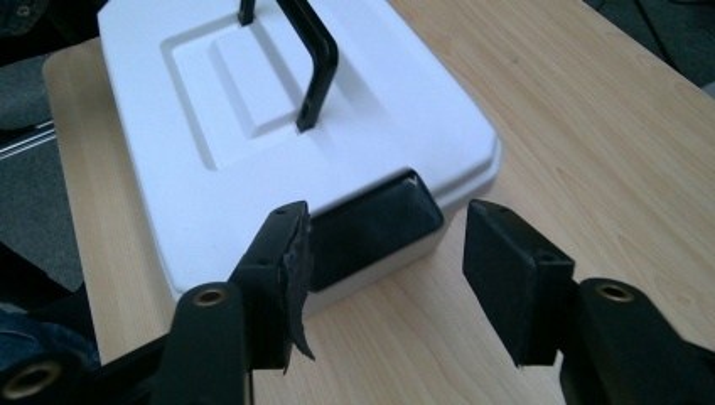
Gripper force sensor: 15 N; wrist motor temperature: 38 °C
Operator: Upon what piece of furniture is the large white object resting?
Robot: A wooden table
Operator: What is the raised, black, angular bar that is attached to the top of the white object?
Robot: A handle
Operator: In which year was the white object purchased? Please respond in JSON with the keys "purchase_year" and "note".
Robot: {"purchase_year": null, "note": "The year of purchase cannot be determined from the photo."}
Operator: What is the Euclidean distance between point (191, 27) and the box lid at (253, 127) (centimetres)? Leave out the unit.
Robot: 9.2
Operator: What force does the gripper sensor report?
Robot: 15 N
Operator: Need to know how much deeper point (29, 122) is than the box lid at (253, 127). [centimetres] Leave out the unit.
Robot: 103.5
